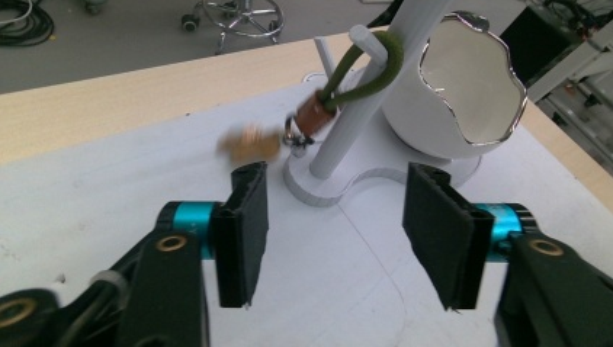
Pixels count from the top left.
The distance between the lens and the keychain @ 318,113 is 20.4cm.
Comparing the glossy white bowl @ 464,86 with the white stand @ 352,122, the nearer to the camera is the white stand.
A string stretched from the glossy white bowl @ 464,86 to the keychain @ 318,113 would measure 19.9cm.
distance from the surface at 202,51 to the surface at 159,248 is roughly 129.1cm
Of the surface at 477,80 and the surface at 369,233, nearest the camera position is the surface at 369,233.
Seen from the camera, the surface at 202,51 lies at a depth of 120.6cm.
